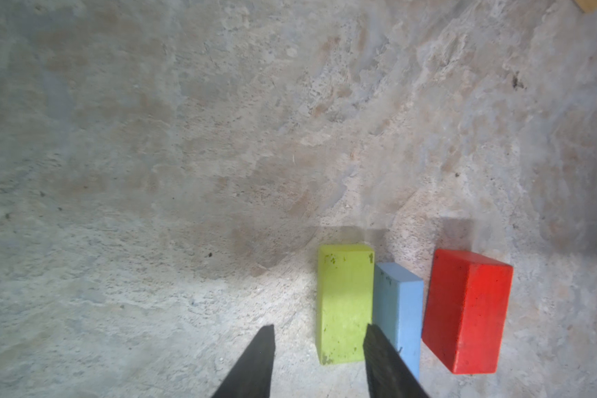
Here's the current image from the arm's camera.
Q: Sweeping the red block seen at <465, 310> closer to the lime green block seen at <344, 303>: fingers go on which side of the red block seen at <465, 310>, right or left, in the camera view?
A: right
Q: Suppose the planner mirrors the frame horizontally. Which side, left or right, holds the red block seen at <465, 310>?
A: left
